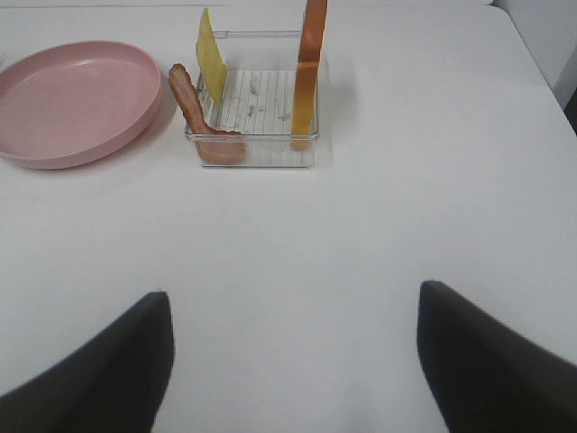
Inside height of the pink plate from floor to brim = 0.9 in
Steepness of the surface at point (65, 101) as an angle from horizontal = 1°
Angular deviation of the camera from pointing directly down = 37°
